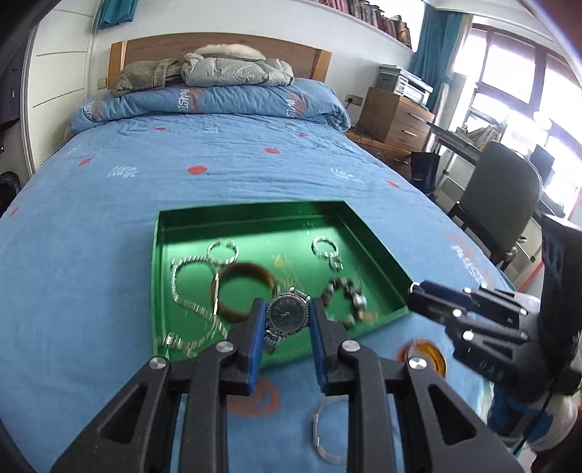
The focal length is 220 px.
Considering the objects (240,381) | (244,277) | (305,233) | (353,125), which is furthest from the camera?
(353,125)

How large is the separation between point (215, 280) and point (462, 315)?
9.01 inches

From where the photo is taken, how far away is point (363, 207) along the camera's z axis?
455 mm

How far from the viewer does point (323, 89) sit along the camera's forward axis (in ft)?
3.66

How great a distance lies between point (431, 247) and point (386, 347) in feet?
0.94

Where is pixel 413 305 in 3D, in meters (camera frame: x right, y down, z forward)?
(0.101, 0.049, 0.156)

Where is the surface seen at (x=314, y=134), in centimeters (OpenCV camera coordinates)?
(11.4, -48.8, 89.5)

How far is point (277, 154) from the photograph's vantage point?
588 mm

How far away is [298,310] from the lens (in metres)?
0.12

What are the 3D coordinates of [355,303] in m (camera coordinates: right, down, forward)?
(0.078, 0.067, 0.246)

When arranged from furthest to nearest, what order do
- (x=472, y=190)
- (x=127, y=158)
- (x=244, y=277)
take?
(x=472, y=190), (x=127, y=158), (x=244, y=277)

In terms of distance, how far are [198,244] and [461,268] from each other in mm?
501

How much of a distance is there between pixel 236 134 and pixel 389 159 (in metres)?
1.38

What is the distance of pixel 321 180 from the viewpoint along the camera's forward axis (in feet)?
1.66

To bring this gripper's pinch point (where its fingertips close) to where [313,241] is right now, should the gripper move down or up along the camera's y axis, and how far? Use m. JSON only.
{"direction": "up", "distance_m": 0.040}

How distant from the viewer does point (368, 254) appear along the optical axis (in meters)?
0.33

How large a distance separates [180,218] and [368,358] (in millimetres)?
285

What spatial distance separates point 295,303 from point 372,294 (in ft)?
0.63

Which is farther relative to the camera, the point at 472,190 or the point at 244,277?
the point at 472,190

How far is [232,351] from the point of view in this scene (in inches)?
2.79

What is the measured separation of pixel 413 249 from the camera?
0.38 m

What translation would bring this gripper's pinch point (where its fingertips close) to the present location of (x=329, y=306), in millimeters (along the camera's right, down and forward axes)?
(47, 36, 116)

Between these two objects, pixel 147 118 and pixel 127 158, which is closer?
pixel 127 158

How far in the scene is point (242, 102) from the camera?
2.950ft

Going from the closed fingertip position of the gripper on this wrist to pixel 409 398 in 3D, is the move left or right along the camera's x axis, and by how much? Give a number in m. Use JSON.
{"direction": "right", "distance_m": 0.038}

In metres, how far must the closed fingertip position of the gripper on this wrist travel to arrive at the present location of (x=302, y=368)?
0.10

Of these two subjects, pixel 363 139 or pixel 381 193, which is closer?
pixel 381 193
